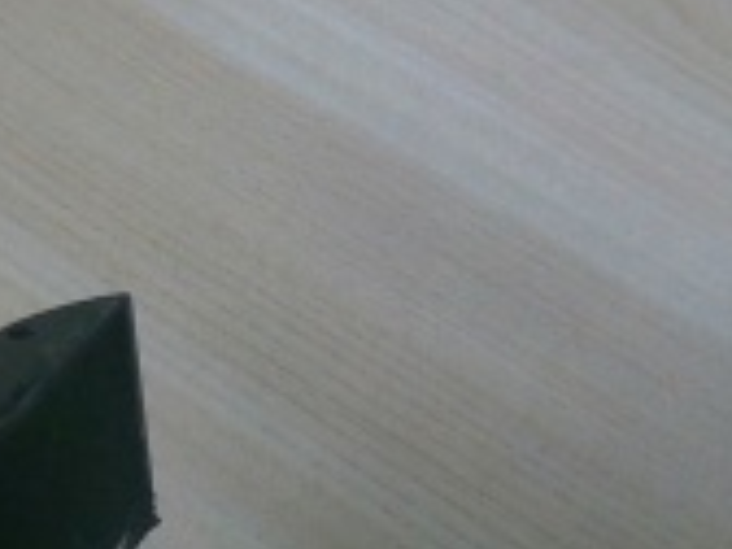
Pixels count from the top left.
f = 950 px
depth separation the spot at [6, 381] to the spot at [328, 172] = 84 millimetres.
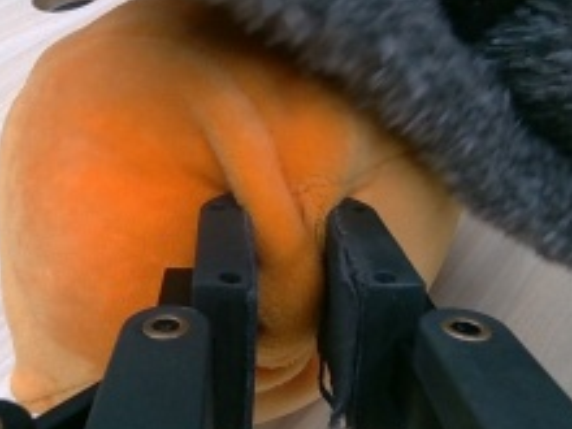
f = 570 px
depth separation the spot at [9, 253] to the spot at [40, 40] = 205 millimetres.
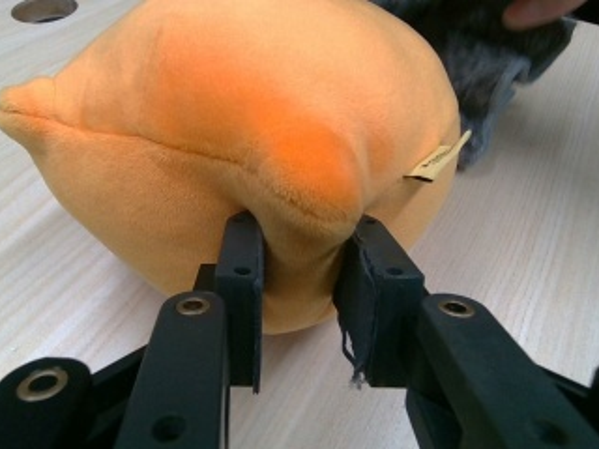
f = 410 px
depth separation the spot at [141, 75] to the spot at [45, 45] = 184 millimetres.
